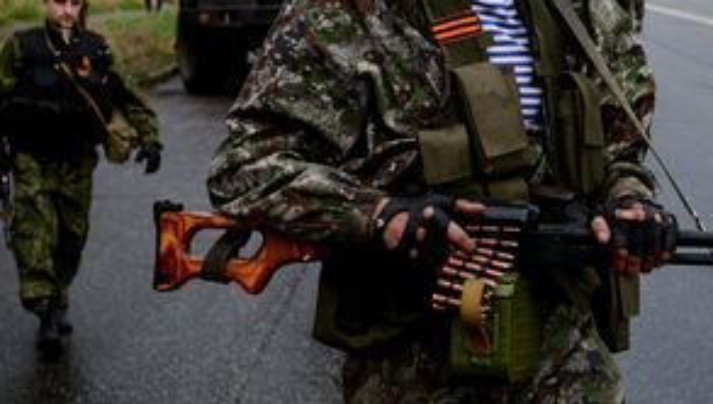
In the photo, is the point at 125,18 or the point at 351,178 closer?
the point at 351,178

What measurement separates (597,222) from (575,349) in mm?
256

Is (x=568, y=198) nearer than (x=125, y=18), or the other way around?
(x=568, y=198)

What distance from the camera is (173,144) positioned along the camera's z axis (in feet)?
43.3

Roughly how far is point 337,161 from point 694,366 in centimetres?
370

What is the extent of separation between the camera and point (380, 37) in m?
2.65

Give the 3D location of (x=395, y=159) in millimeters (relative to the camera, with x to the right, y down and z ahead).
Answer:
(67, -73, 2667)

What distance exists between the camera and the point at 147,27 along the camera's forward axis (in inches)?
984

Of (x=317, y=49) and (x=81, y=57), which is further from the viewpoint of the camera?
(x=81, y=57)

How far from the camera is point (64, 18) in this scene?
6.86 m

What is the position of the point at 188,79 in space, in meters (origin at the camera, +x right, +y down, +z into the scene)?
(-1.98, -1.45, 18.45)

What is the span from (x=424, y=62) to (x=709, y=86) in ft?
53.1

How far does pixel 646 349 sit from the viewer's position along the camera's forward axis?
6.34 meters

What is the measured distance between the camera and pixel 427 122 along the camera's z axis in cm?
264

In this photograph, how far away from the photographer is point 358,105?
2.67m

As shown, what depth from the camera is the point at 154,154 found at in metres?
6.70

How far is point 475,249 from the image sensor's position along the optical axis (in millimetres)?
2522

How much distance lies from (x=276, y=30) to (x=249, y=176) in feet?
0.86

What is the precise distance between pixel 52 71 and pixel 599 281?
4473 millimetres

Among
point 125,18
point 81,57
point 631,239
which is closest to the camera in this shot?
point 631,239

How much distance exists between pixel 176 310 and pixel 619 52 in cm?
480

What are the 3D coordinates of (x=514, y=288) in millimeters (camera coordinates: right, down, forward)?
(259, 141, 2533)

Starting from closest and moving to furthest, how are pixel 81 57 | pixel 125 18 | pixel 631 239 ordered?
1. pixel 631 239
2. pixel 81 57
3. pixel 125 18
